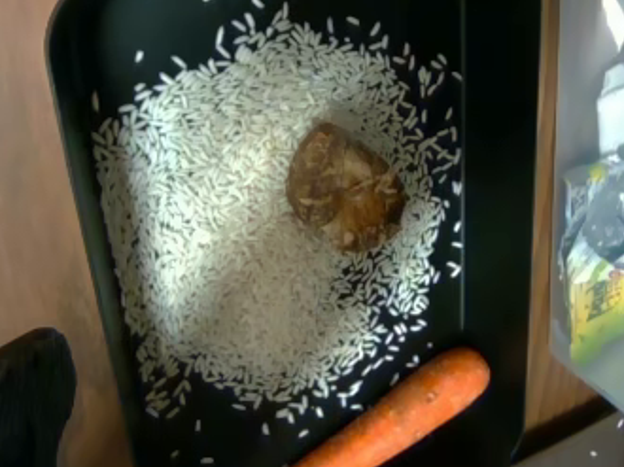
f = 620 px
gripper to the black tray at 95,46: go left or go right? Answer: The answer is left.
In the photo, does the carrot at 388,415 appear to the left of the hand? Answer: no
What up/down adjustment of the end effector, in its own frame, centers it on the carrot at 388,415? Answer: It's 18.5 cm down.
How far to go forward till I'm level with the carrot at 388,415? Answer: About 14.5 cm.
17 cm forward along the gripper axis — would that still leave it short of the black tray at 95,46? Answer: no
